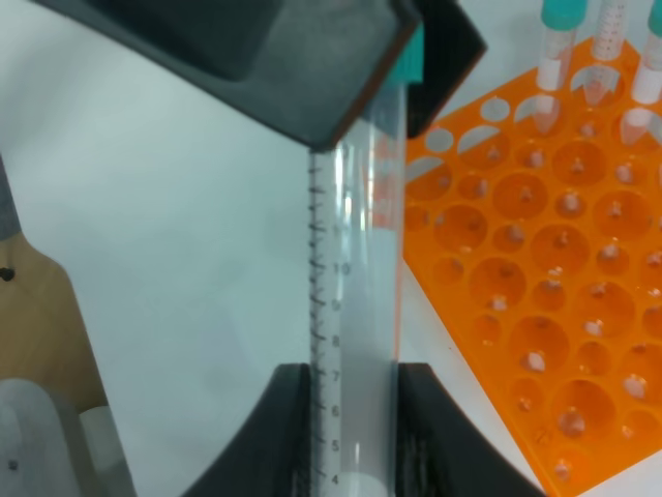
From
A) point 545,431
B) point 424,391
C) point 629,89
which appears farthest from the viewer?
point 629,89

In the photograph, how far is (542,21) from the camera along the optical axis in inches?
10.57

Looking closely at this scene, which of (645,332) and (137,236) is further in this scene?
(137,236)

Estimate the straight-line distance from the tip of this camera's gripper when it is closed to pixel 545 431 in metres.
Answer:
0.166

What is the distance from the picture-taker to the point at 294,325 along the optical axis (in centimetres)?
32.9

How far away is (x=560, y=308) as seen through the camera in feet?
0.879

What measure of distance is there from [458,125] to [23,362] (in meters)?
1.029

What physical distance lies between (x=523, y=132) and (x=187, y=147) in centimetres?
19.4

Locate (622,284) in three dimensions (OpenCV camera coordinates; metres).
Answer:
(0.124, 0.013, 0.265)

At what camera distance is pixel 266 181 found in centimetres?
35.9

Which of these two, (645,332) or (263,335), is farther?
(263,335)

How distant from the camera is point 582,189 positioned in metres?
0.283

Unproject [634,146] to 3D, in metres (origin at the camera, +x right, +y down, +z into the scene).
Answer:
(0.143, -0.049, 0.295)

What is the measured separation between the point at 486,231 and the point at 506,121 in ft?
0.187

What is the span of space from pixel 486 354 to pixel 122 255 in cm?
21.3

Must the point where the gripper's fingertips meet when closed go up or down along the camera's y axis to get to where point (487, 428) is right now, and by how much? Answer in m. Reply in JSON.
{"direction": "down", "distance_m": 0.054}

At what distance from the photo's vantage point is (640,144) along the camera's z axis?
295mm

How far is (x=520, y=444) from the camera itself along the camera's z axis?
0.260m

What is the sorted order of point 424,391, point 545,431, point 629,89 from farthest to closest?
point 629,89, point 545,431, point 424,391

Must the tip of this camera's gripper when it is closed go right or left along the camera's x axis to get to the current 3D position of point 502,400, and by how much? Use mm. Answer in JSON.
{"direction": "right", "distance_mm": 68}

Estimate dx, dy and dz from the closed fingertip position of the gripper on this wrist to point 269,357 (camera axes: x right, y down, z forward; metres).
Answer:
(-0.036, 0.024, 0.206)

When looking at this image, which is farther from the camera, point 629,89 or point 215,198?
point 215,198

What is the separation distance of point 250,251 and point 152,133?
0.104 m

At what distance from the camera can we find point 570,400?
25.9 cm

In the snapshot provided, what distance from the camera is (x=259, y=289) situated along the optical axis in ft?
1.111

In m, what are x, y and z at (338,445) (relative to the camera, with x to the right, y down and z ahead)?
(0.002, 0.034, 0.112)
